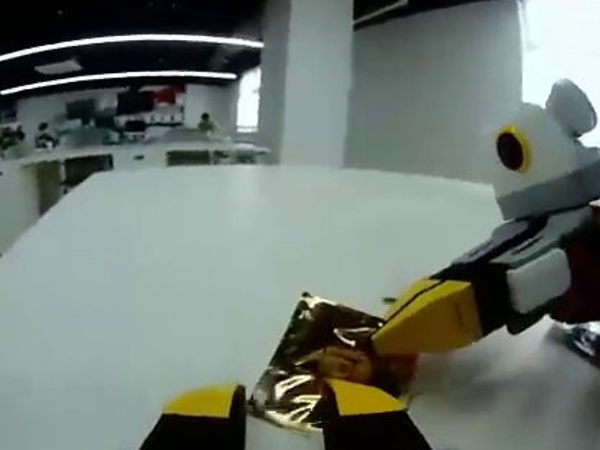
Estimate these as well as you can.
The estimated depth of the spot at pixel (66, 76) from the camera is 3.48 metres.
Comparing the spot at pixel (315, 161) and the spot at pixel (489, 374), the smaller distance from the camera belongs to the spot at pixel (489, 374).
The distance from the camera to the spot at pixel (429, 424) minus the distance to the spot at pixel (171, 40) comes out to -3.82 metres.
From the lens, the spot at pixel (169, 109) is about 4.63 metres away.
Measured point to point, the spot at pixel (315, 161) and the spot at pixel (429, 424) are 3.06 metres apart.
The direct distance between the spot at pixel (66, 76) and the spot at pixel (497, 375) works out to 5.75 metres.
